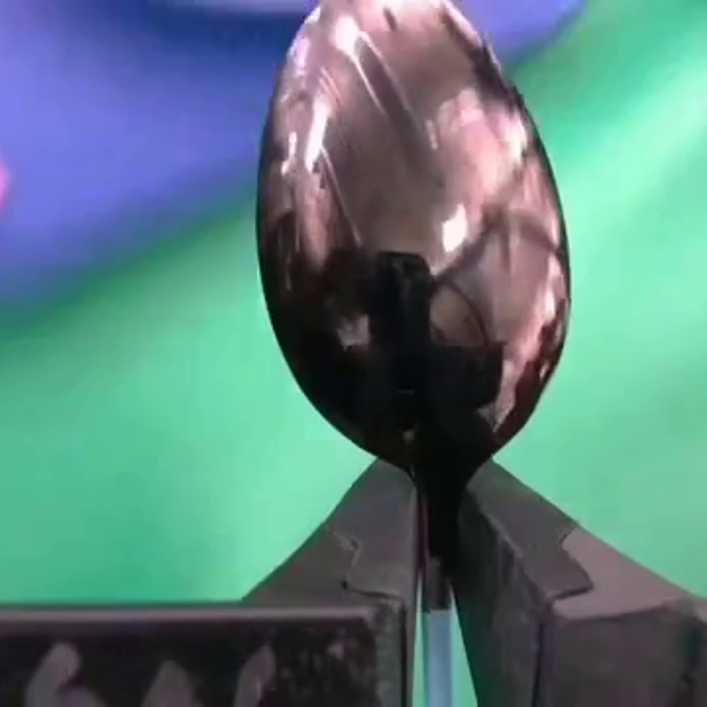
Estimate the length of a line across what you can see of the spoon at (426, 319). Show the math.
Real span: about 4.1 cm
Opposite edges: (276, 333), (569, 307)
Apparent span = sqrt((569 - 276)^2 + (333 - 307)^2) = 294 px
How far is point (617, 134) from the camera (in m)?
0.36
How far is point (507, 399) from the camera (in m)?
0.09
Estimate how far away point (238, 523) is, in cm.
21.6
